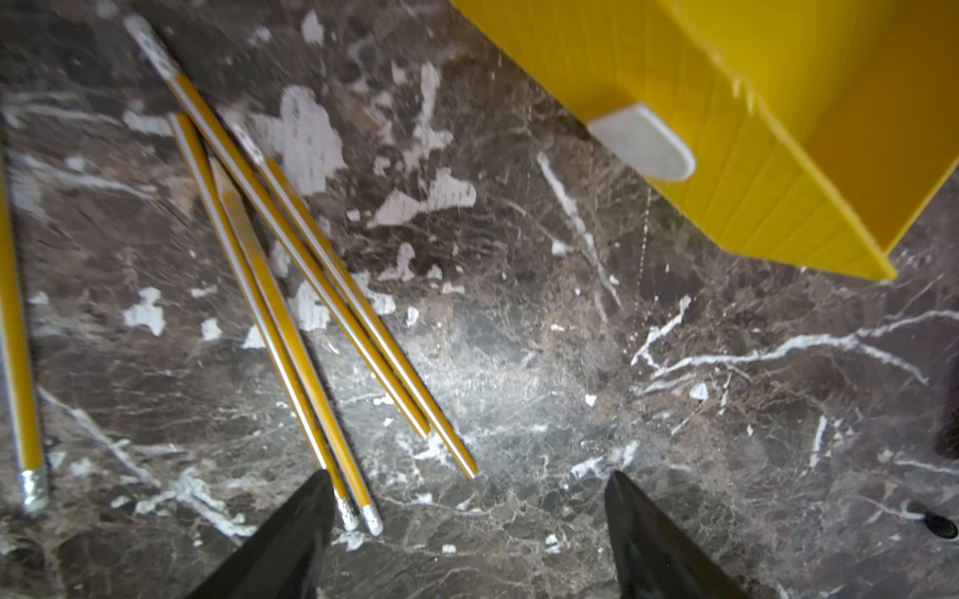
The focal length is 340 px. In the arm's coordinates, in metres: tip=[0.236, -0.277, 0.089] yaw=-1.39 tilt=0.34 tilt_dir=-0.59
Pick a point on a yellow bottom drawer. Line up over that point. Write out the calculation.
Yellow bottom drawer: pixel (751, 156)
Where the gripper would land: (432, 370)
Gap right in the picture ≈ 0.097 m
Gap up in the picture ≈ 0.088 m
Picture right, in the arm's axes = (cos(yaw), sin(yaw)) = (cos(-1.39), sin(-1.39)) = (0.180, -0.984)
Picture up, in the arm's axes = (-sin(yaw), cos(yaw)) = (0.984, 0.180)
Move = gap right × picture right + gap up × picture up = 0.097 × (0.180, -0.984) + 0.088 × (0.984, 0.180) = (0.104, -0.080) m
Target = tip + move = (0.236, -0.277) + (0.104, -0.080) = (0.340, -0.357) m
Distance to move = √(0.104² + (-0.080)²) = 0.131 m
Lined up before the move (within 0.02 m)? 0.131 ≥ 0.02, so no
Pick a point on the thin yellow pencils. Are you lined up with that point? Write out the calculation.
Thin yellow pencils: pixel (273, 298)
Where the gripper would land: (432, 370)
Gap right in the picture ≈ -0.066 m
Gap up in the picture ≈ 0.040 m
Picture right, in the arm's axes = (cos(yaw), sin(yaw)) = (cos(-1.39), sin(-1.39)) = (0.180, -0.984)
Picture up, in the arm's axes = (-sin(yaw), cos(yaw)) = (0.984, 0.180)
Move = gap right × picture right + gap up × picture up = -0.066 × (0.180, -0.984) + 0.040 × (0.984, 0.180) = (0.027, 0.072) m
Target = tip + move = (0.236, -0.277) + (0.027, 0.072) = (0.263, -0.205) m
Distance to move = √(0.027² + 0.072²) = 0.077 m
Lined up (within 0.02 m)? 0.077 ≥ 0.02, so no
